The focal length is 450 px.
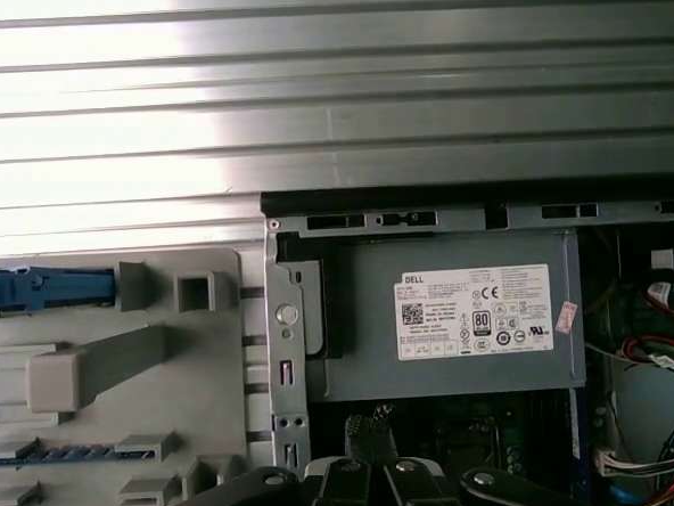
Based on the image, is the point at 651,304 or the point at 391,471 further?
the point at 651,304

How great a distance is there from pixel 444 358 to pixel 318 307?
67 mm

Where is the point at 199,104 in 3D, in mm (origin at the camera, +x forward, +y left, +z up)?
(380, 115, 125)

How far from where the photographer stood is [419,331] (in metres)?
0.22

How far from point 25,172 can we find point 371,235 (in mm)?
328

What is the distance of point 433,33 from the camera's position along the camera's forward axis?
0.39 metres

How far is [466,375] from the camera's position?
217mm

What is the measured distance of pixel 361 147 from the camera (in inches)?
14.97

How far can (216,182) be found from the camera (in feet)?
1.24

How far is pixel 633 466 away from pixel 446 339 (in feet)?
0.73

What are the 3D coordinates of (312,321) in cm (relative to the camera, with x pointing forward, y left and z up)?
(20.5, 1.1, -3.1)

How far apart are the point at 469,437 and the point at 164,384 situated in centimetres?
24.8

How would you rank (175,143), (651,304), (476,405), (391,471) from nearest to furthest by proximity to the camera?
(391,471), (651,304), (476,405), (175,143)

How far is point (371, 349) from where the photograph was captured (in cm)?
21.6

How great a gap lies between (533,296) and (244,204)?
0.796 ft

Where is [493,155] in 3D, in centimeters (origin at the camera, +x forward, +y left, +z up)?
(38.1, -13.3, 8.2)

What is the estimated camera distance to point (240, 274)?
1.226 feet

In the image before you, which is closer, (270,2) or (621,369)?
(621,369)

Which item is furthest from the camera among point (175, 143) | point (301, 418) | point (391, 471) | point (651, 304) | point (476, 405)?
point (175, 143)

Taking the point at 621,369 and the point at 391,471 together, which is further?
the point at 621,369

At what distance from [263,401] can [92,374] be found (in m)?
0.16

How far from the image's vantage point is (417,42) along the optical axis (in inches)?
15.14

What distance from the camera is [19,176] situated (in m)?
0.38
